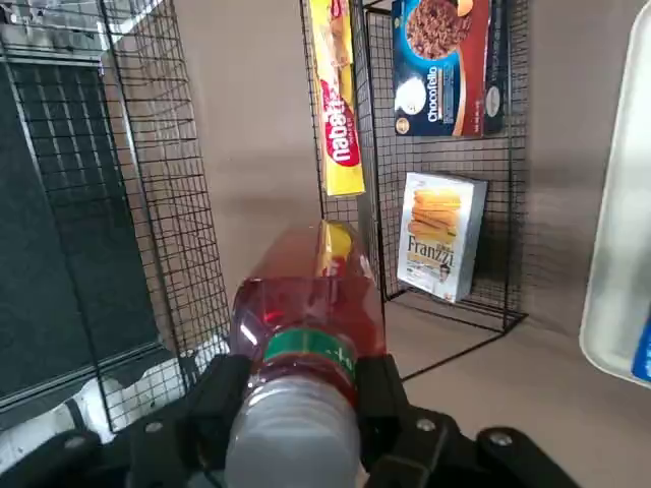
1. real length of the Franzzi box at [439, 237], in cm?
15.9 centimeters
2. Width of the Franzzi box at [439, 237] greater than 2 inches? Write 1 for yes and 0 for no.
1
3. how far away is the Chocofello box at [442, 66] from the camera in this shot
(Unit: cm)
43.1 centimeters
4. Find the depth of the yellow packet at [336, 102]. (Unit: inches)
13.9 inches
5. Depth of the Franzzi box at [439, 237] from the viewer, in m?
0.500 meters
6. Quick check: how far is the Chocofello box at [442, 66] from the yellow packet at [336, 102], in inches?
6.2 inches
